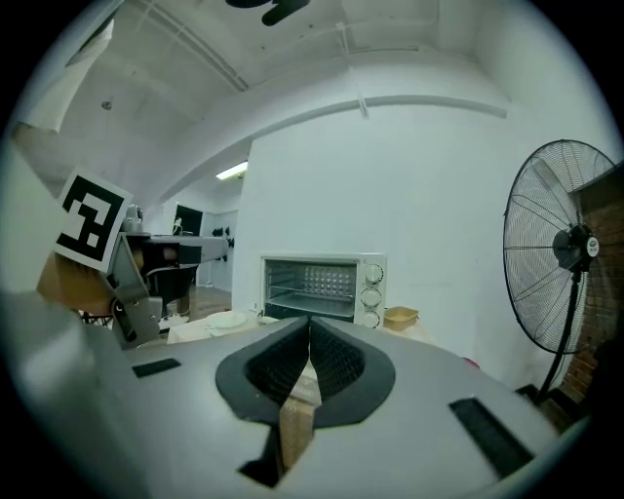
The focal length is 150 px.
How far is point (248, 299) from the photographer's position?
3.242ft

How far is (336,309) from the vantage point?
18.75 inches

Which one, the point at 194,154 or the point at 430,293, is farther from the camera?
the point at 194,154

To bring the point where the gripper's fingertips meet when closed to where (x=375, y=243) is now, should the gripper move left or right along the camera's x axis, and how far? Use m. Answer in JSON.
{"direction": "right", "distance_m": 0.337}

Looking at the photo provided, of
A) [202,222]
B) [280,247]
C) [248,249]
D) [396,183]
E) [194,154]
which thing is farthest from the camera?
[202,222]

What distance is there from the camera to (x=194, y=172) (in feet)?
5.34

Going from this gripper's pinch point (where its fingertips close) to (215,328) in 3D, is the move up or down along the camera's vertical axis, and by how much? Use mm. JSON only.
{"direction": "down", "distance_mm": 208}

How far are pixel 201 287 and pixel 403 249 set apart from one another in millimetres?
4626

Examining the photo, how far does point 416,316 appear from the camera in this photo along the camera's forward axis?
0.48 metres

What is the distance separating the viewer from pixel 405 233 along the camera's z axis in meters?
0.67

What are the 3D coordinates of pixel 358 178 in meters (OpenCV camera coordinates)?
(0.270, -0.385, 0.796)

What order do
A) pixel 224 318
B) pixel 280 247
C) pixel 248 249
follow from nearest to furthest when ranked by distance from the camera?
pixel 224 318
pixel 280 247
pixel 248 249

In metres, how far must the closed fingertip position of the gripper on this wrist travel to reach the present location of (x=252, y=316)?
0.53

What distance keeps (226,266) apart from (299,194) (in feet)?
11.73

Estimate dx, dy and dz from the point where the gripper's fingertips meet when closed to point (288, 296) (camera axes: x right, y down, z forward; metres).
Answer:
(-0.097, 0.174, 0.515)

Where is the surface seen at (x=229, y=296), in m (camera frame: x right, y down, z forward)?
(-1.898, 1.198, 3.050)

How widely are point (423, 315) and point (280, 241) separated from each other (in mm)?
916

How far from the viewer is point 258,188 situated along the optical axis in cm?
107.9

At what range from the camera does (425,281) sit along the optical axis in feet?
2.00

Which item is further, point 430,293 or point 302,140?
point 302,140

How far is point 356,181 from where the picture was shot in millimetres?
799

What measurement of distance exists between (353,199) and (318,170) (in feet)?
1.04

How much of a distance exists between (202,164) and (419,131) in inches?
89.74

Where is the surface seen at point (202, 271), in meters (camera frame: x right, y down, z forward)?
(-3.080, 0.746, 3.565)

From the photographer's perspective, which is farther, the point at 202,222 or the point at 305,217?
the point at 202,222

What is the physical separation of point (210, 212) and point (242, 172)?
5.812 ft

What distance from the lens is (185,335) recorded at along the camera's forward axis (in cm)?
28.8
